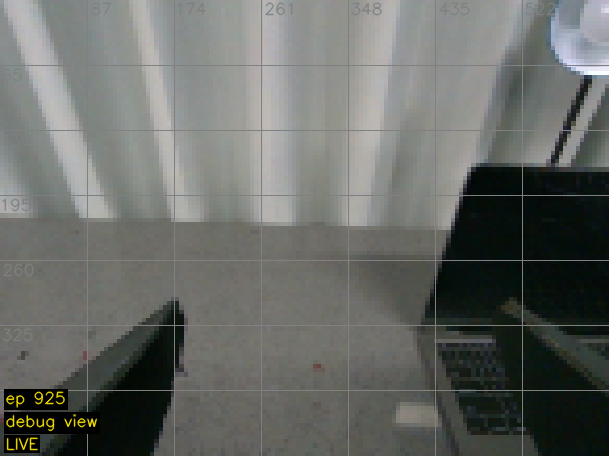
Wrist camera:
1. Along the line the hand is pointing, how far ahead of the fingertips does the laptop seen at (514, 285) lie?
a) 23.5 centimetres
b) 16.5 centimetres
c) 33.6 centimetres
a)
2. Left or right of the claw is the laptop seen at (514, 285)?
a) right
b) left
a)
